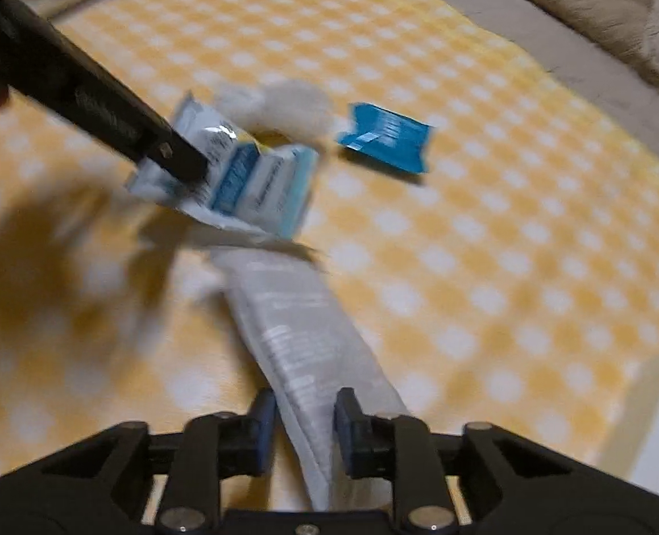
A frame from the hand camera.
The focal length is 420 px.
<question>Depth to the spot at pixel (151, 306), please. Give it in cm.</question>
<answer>20.6 centimeters.</answer>
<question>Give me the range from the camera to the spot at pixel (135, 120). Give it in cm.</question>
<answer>13.9 centimeters.</answer>
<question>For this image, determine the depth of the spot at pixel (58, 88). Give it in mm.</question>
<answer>112 millimeters.</answer>
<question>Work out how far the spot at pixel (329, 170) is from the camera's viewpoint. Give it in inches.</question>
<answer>11.1 inches.</answer>
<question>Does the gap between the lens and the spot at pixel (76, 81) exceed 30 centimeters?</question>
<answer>No.</answer>
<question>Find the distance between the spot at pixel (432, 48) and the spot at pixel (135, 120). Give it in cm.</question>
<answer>35.8 centimeters.</answer>
